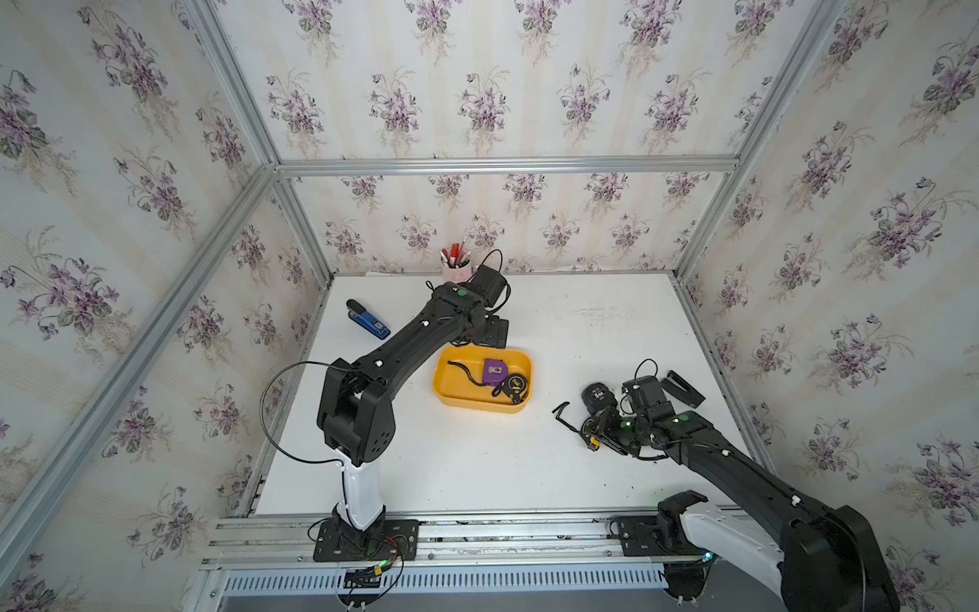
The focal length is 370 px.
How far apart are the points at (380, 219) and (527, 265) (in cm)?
49.2
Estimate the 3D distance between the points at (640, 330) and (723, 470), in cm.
60.4
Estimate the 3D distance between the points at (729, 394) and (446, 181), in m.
0.962
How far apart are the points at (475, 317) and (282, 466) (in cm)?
59.4
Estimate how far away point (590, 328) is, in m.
1.097
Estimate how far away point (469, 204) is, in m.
1.083
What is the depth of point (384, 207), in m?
1.082
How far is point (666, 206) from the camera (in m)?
1.093
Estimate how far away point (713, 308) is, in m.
1.126
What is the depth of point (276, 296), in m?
1.016
